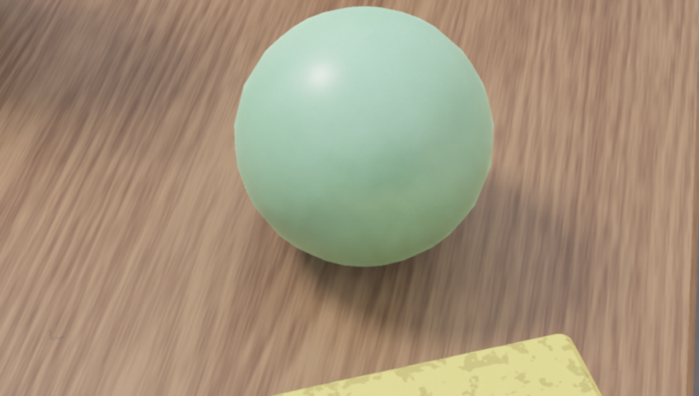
Operator: the ball how wide
Answer in a sentence.
Robot: The estimated width of the ball is 6.5 cm.
Operator: What is the depth value of the ball? Answer in a sentence.
Robot: The depth of the ball is 36.5 cm.
